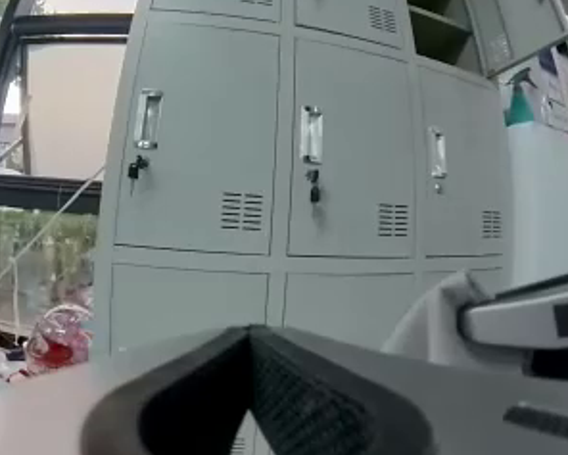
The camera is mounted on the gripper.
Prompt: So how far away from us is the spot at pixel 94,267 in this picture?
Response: It's about 41.8 cm away.

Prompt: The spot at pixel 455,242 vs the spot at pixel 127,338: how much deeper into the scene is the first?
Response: The spot at pixel 455,242 is 17.1 cm farther back.

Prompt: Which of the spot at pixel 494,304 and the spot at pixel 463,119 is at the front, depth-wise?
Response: The spot at pixel 494,304 is closer.

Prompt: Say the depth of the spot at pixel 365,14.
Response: That's 54.5 cm.

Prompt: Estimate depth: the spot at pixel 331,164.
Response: 52.3 cm.

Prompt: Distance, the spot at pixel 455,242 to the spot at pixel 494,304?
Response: Just about 49.2 cm.

